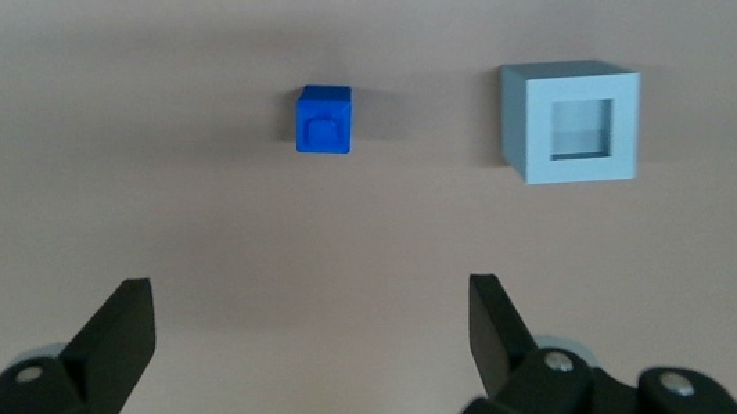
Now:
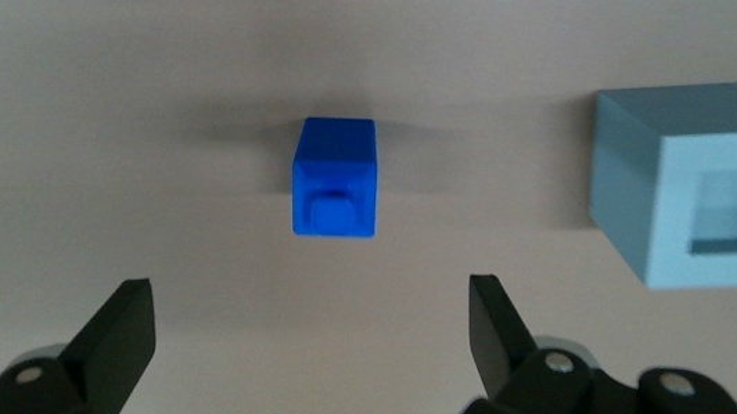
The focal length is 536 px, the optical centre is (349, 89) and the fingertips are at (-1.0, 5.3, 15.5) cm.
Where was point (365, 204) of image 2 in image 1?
[343, 128]
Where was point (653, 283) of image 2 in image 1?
[530, 181]
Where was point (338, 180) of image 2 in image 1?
[326, 112]
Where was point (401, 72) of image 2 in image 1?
[368, 54]
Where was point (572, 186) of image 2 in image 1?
[489, 135]
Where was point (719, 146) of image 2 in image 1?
[561, 85]
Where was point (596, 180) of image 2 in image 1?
[503, 129]
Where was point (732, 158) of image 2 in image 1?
[573, 93]
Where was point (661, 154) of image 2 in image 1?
[527, 92]
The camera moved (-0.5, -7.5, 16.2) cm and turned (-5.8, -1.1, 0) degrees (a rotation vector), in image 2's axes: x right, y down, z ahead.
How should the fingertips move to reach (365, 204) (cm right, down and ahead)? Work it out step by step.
In image 1: (343, 128)
Lens distortion: small
With the camera's turn undone = (343, 128) rotated by (5.8, 1.1, 0) degrees = (353, 74)
Disparity in y = 74 − 204 = -130 px
Pixels from centre = 74 − 89 = -15 px
Depth = (focal length × move down − pixels from centre × move ahead) / disparity = (536 × (-7.5) − (-15) × 16.2) / (-130) = (-4020 − (-243)) / (-130) = -3777 / (-130) = 29.1 cm
Right of the camera = (x − centre x) × depth / focal length = (365 − 349) × 29.1 / 536 = 0.9 cm
Down from the camera = (y − centre y) × depth / focal length = (204 − 89) × 29.1 / 536 = 6.2 cm
Offset = (right, down, depth) − fingertips = (0.9, 6.2, 29.1) − (-1.0, 5.3, 15.5) = (1.9, 0.9, 13.6) cm
Is that point where the fingertips would close? no
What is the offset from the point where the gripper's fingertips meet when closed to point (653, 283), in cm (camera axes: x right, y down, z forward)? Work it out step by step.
In image 1: (530, 181)
Lens distortion: small
With the camera's turn undone = (530, 181) rotated by (5.8, 1.1, 0) degrees = (539, 126)
Disparity in y = 126 − 283 = -157 px
Pixels from centre = 126 − 89 = 37 px
Depth = (focal length × move down − pixels from centre × move ahead) / disparity = (536 × (-7.5) − 37 × 16.2) / (-157) = (-4020 − 599.4) / (-157) = -4619.4 / (-157) = 29.4 cm
Right of the camera ≈ 16.9 cm
Down from the camera ≈ 10.8 cm
Offset = (right, down, depth) − fingertips = (16.9, 10.8, 29.4) − (-1.0, 5.3, 15.5) = (17.9, 5.5, 13.9) cm
Is that point where the fingertips would close? no
